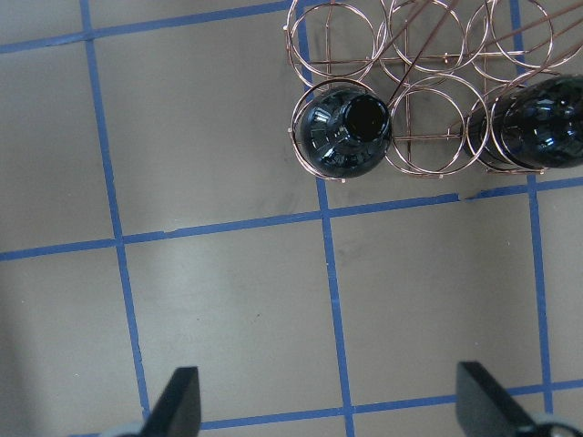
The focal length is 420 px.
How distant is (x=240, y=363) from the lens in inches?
19.92

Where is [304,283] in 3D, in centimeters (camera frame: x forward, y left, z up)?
(49.5, -0.9, -8.0)

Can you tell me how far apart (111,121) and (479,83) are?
1.380 ft

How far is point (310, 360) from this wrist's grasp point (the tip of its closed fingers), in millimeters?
361

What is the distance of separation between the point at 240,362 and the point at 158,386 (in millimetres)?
106

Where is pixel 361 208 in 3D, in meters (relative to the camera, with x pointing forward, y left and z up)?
(0.486, -0.074, 0.009)

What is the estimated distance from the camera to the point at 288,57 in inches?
18.70

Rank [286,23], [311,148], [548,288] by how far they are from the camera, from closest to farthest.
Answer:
1. [311,148]
2. [286,23]
3. [548,288]

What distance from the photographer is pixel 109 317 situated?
505 mm

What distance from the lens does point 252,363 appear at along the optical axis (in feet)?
1.658

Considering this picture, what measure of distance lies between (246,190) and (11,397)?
0.392 metres

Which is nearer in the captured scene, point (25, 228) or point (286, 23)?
point (286, 23)

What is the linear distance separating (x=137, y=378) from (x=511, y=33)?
1.937ft

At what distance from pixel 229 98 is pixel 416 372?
38.9cm

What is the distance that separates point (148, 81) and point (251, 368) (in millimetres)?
357

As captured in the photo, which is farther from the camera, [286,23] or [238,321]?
[238,321]

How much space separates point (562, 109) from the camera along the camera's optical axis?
309 millimetres

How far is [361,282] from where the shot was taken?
49.3cm

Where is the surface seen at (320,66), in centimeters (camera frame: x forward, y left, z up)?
(47.4, -2.6, 16.9)

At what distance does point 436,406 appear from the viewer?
1.652ft

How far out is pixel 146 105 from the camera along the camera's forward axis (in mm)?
483

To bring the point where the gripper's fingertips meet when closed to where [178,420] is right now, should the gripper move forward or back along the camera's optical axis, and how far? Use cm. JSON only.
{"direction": "back", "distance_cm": 4.1}

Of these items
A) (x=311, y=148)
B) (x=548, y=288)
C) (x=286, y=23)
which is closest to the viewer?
(x=311, y=148)

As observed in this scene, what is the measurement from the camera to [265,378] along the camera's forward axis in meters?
0.506

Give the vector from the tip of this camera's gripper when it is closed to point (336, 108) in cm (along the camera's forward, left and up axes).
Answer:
(14.4, -1.8, 13.7)

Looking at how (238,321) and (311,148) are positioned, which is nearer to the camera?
(311,148)

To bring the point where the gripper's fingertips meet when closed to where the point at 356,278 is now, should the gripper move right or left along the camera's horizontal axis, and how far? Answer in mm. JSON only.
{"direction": "right", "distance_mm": 59}
